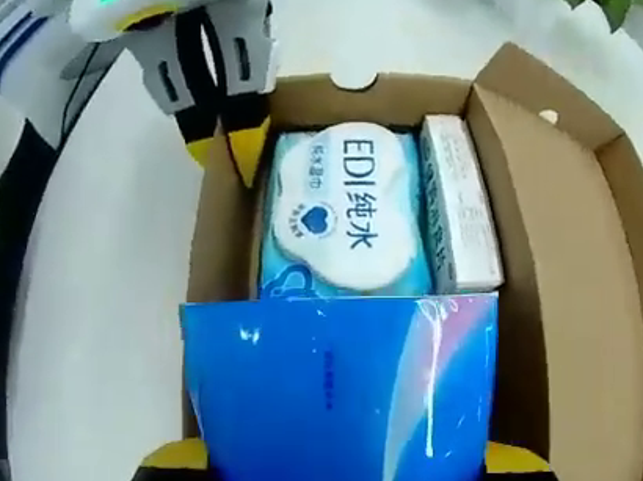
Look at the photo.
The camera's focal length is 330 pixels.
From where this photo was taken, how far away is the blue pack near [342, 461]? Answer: 2.6 in from the camera.
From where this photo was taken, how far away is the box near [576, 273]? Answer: 5.4 in from the camera.
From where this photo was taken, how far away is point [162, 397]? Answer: 7.7 in from the camera.
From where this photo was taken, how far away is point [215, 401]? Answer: 3.1 in from the camera.
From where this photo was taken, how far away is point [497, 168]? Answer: 6.3 in from the camera.
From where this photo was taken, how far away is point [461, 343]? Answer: 3.0 in from the camera.
